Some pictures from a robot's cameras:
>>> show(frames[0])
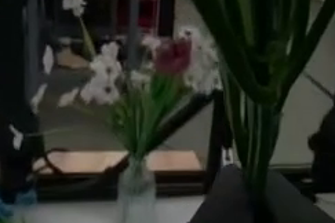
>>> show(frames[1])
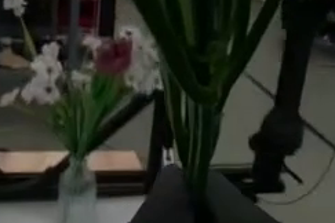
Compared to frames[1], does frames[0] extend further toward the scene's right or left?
left
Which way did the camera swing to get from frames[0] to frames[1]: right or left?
right
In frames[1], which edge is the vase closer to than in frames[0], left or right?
left
